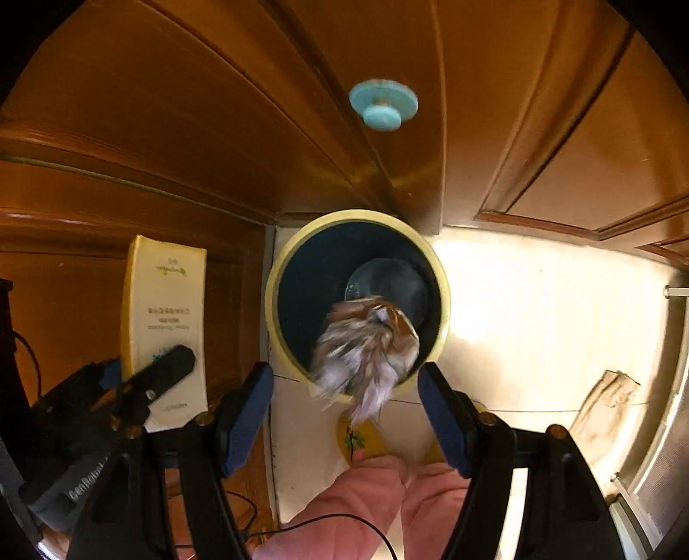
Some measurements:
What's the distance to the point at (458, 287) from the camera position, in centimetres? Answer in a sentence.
The depth of the point at (458, 287) is 49.5 cm.
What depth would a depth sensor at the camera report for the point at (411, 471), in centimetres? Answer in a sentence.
The point at (411, 471) is at a depth of 48.0 cm.
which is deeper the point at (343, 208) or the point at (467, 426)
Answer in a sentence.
Of the point at (343, 208) and the point at (467, 426), the more distant from the viewpoint is the point at (343, 208).
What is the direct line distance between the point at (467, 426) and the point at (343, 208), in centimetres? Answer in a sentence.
In the real scene, the point at (467, 426) and the point at (343, 208) are separated by 36.3 cm, point to point.
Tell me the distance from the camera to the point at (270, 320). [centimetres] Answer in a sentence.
Measured from the camera, the point at (270, 320) is 35.1 cm away.
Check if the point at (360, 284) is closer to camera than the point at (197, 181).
no
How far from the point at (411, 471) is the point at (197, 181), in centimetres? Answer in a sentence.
The distance of the point at (197, 181) from the point at (411, 471) is about 66.1 cm.
